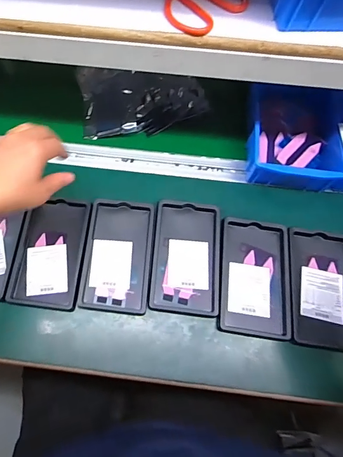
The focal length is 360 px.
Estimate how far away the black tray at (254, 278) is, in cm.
49.6
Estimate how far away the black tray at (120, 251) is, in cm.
50.7
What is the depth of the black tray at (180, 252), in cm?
51.0
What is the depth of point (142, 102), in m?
0.597
